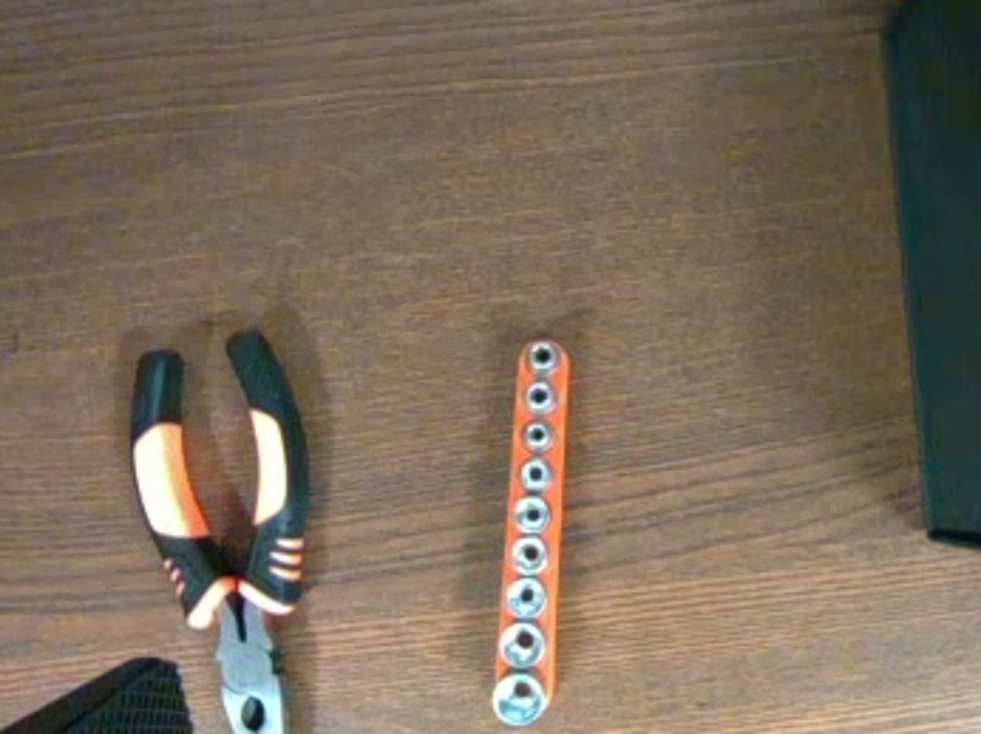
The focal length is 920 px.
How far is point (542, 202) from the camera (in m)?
0.322
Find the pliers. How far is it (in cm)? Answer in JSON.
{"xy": [250, 593], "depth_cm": 28.8}
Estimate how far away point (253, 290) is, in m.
0.318
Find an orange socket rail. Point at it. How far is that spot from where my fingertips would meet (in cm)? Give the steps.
Where the fingertips would meet: at (619, 704), depth ~ 9.5 cm
Orange socket rail: at (542, 386), depth ~ 29.7 cm
Ahead = object depth - fingertip depth = 29.7 - 9.5 = 20.2 cm
Right of the fingertips ~ -2.7 cm
Down from the fingertips ~ -3.1 cm
Distance = sqrt(ahead**2 + right**2 + down**2) = sqrt(20.2**2 + (-2.7)**2 + (-3.1)**2) = 20.6 cm
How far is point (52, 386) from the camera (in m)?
0.313
